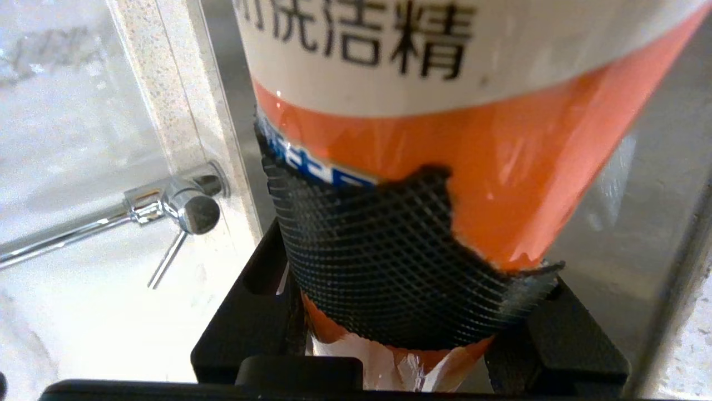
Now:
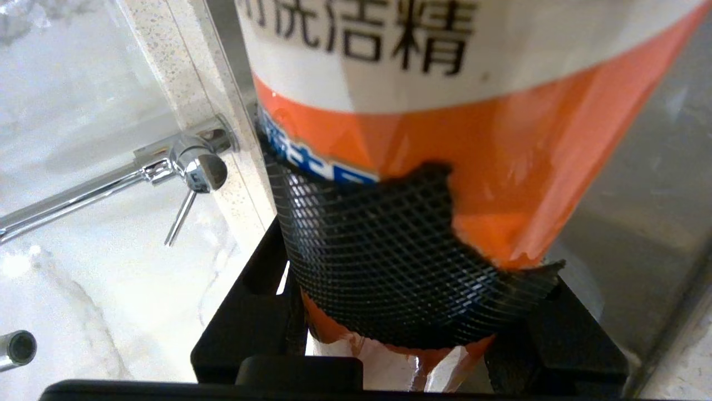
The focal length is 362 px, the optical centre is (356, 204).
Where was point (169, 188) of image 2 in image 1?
[156, 231]
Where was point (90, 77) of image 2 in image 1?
[88, 119]
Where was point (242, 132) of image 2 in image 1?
[235, 178]
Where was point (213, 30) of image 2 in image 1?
[218, 82]
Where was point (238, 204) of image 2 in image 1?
[220, 252]
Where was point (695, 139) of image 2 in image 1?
[647, 188]
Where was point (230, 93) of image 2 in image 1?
[228, 140]
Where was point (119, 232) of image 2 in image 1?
[93, 278]
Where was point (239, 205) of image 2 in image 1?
[221, 253]
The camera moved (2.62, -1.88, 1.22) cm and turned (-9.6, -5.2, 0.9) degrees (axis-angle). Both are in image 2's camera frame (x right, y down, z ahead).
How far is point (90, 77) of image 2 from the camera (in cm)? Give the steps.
In image 1: (88, 119)
Lens distortion: small
With the camera's turn undone = (88, 119) rotated by (9.6, 5.2, -0.9) degrees = (122, 63)
Shift in x = 122 - 90 = 32 px
Pixels from centre = 122 - 356 = -234 px
Depth = (focal length * move right - pixels from centre * move ahead) / shift = (362 * 2.62 - (-234) * 1.22) / 32 = (948.44 - (-285.48)) / 32 = 1233.92 / 32 = 38.6 cm
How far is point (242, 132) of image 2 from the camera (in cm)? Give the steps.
In image 1: (235, 178)
Lens distortion: small
With the camera's turn undone = (235, 178) rotated by (9.6, 5.2, -0.9) degrees = (267, 119)
Shift in x = 267 - 242 = 25 px
Pixels from centre = 267 - 356 = -89 px
Depth = (focal length * move right - pixels from centre * move ahead) / shift = (362 * 2.62 - (-89) * 1.22) / 25 = (948.44 - (-108.58)) / 25 = 1057.02 / 25 = 42.3 cm
